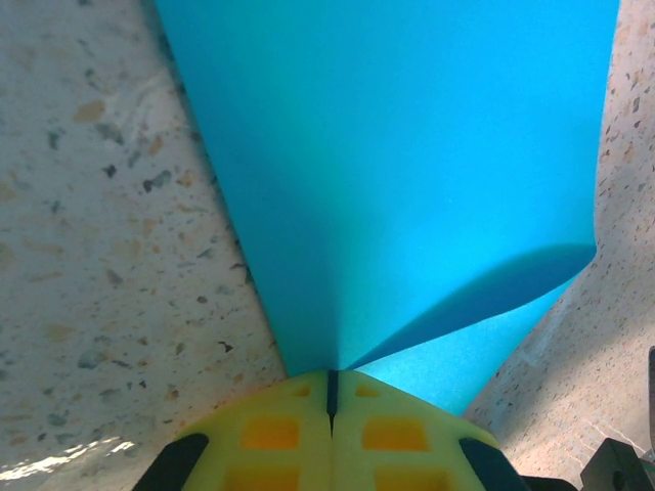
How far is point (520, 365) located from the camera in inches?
6.01

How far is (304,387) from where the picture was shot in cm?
8.1

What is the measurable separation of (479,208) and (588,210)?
0.186 feet

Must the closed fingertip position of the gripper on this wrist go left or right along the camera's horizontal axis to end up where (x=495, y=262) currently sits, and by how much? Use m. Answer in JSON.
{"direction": "right", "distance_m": 0.045}

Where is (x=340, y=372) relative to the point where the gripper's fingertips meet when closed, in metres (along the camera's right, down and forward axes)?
(0.002, -0.006, -0.006)

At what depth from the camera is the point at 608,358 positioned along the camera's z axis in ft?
0.708

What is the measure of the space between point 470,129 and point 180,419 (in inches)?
3.22

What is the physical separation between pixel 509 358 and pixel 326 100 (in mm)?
123

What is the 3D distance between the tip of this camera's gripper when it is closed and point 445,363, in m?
0.042

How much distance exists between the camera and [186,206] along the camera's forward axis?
5.8 cm

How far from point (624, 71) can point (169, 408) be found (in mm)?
135

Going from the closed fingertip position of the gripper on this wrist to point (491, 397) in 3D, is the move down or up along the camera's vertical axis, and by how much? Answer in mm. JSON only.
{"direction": "down", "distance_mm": 24}

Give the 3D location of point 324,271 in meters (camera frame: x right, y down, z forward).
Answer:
(0.000, 0.005, 0.078)

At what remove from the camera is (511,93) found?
0.084 meters

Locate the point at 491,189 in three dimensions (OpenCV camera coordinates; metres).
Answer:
(0.039, -0.013, 0.095)

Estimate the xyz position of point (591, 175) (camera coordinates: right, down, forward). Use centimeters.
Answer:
(7.9, -2.1, 11.8)

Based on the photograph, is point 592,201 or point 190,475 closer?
point 190,475

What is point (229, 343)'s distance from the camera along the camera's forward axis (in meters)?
0.074

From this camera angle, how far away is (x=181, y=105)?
5.2cm

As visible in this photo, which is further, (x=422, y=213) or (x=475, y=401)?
(x=475, y=401)

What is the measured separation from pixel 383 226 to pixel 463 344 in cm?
5.9

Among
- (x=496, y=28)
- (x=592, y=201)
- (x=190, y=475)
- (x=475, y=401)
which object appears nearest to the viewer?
(x=190, y=475)

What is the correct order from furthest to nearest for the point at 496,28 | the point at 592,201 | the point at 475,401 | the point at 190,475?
the point at 475,401 > the point at 592,201 > the point at 496,28 > the point at 190,475

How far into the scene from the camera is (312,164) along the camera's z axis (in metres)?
0.066

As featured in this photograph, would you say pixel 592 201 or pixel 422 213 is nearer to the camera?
pixel 422 213

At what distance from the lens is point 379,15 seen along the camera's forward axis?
2.40 inches
